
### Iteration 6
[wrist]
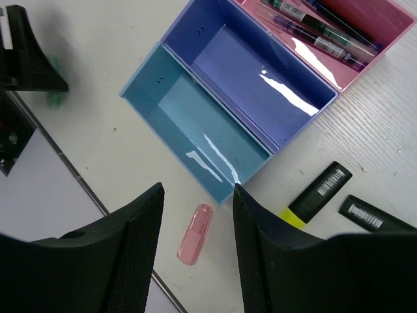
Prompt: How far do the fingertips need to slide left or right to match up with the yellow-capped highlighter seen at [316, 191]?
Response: right by 12.3 cm

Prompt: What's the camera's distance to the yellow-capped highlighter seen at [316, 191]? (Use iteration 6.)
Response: 27.7 cm


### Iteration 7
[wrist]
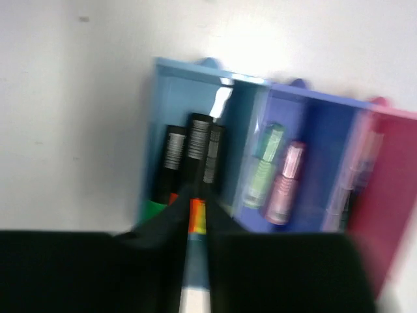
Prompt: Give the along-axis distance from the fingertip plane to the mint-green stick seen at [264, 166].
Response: 6.7 cm

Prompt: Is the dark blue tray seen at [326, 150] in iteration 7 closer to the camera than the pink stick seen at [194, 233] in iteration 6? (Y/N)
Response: Y

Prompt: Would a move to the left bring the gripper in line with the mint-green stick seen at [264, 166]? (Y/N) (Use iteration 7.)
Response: N

